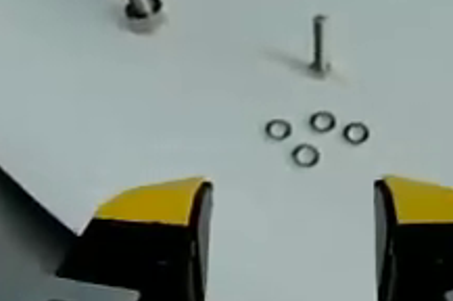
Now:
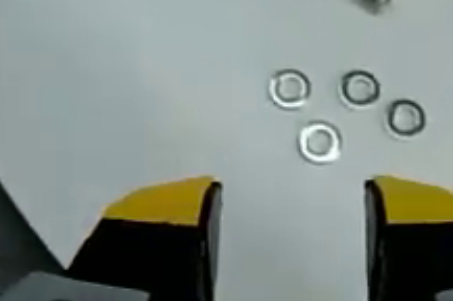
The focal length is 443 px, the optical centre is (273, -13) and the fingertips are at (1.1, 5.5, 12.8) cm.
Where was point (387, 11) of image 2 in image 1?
[330, 77]
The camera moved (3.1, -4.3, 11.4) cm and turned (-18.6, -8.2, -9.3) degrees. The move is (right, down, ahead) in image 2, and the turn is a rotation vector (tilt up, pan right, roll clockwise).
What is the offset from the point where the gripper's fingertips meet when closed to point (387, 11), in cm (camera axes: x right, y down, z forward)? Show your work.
Same point in image 1: (330, 77)
Lens distortion: small
Without the rotation = (330, 77) rotated by (18.6, 8.2, 9.3) degrees = (391, -54)
Shift in y = -54 - 11 = -65 px
Pixels from centre = -54 - (-13) = -41 px
Depth = (focal length × move down - pixels from centre × move ahead) / shift = (443 × (-4.3) - (-41) × 11.4) / (-65) = (-1904.9 - (-467.4)) / (-65) = -1437.5 / (-65) = 22.1 cm
Right of the camera = (x - centre x) × depth / focal length = (387 - 273) × 22.1 / 443 = 5.7 cm
Down from the camera = (y - centre y) × depth / focal length = (11 - (-13)) × 22.1 / 443 = 1.2 cm
Offset = (right, down, depth) - fingertips = (5.7, 1.2, 22.1) - (1.1, 5.5, 12.8) = (4.6, -4.3, 9.3) cm
Would closing now pinch that exact spot? no
